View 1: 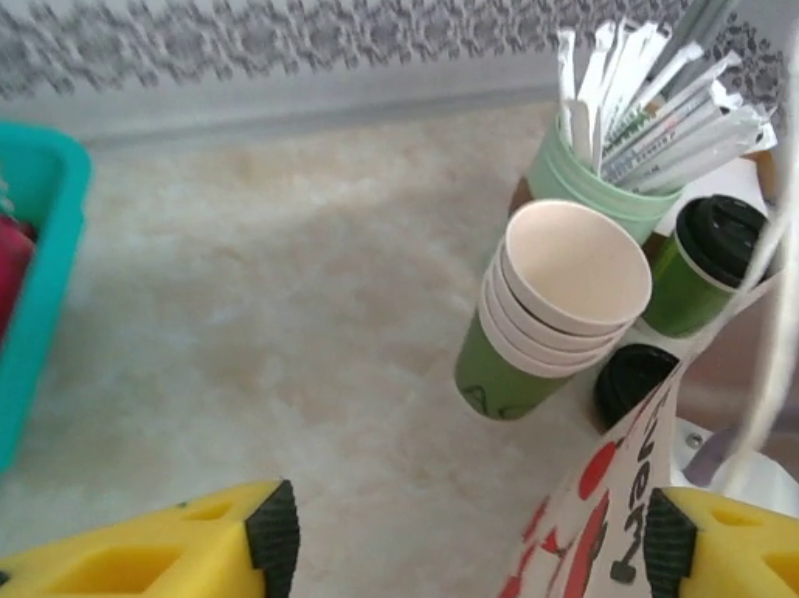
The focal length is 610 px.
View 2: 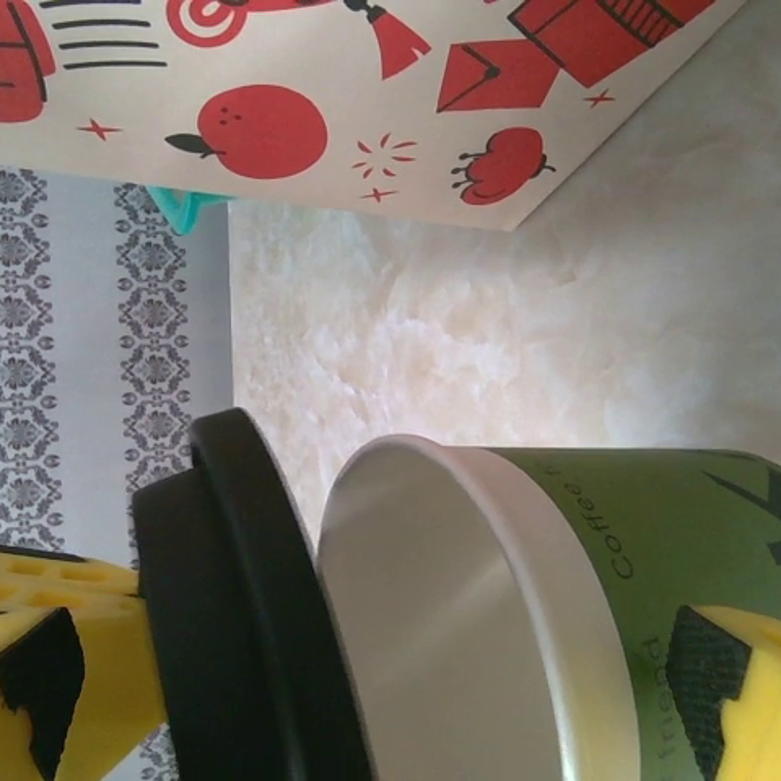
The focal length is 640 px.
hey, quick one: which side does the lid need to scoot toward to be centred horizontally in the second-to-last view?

left

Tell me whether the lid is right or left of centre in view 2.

left

